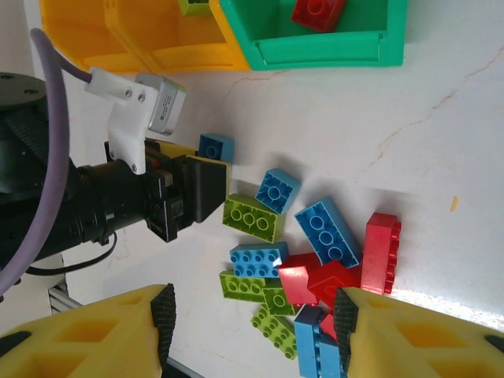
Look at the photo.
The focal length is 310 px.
What does the blue brick at x=333, y=242 measure lengthwise? (Unit: cm) Tell me briefly.

6.3 centimetres, roughly.

width check, the blue lego at x=279, y=189 vs 2 centimetres: is it wider

Yep

Looking at the picture, what's the actual width of the blue brick at x=333, y=242? (Unit: cm) Tell me briefly.

Around 3.7 centimetres, I'd say.

Which object lies further away from the lens, the red lego at x=382, y=227 or the blue lego at x=279, y=189? Tell me briefly.

I'd go with the blue lego.

